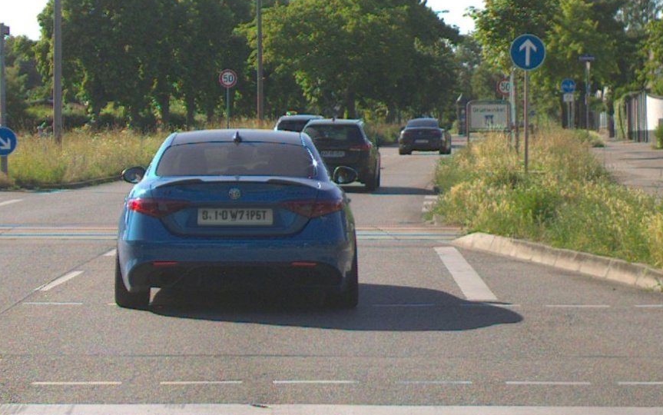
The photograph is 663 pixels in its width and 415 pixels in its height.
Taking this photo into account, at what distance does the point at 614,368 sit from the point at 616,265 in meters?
10.0

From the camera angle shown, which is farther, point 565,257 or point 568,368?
point 565,257

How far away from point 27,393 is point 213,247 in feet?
16.8

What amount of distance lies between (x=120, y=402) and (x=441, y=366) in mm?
2681

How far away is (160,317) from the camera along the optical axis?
62.8 feet

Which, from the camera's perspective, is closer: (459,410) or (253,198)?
(459,410)

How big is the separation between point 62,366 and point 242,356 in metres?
1.21

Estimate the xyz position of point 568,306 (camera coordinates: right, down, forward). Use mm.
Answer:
(1844, 765, 20648)

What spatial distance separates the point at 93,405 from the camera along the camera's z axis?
13586 millimetres

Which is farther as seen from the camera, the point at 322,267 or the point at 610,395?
the point at 322,267

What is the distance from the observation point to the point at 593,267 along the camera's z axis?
26.1m

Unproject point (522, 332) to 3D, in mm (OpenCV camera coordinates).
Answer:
(1314, 854, 18184)

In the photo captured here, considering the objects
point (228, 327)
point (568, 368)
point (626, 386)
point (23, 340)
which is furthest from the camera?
point (228, 327)

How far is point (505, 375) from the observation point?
15242 millimetres

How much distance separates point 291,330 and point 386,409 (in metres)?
4.51

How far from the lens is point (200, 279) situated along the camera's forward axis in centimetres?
1918

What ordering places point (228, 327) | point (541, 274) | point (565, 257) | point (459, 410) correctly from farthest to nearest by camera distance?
point (565, 257) → point (541, 274) → point (228, 327) → point (459, 410)

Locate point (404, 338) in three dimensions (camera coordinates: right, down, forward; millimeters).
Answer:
(489, 870, 17628)

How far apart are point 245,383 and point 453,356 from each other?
7.82 ft

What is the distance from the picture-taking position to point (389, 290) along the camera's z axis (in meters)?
22.4

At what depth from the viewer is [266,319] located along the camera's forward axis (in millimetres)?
19246

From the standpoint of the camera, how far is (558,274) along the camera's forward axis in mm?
24726

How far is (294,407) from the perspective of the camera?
13.6 meters
